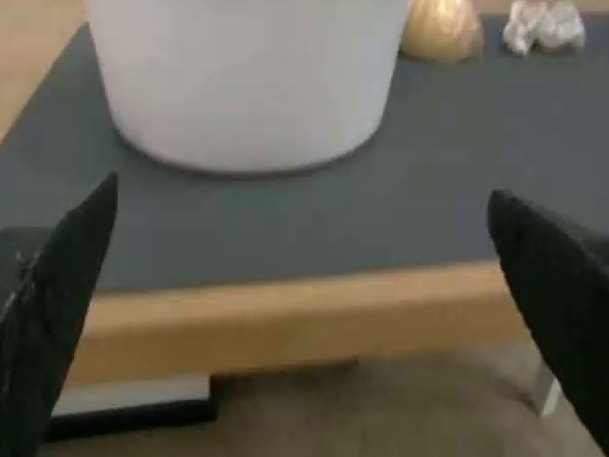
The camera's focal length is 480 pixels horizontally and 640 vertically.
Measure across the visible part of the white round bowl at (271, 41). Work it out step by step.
True size ~ 17.7 cm
Edges: (92, 41), (399, 41)
Size in the image = 399 - 92 = 307 px
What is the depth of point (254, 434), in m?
1.145
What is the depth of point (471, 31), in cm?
42.9
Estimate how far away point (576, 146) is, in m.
0.304
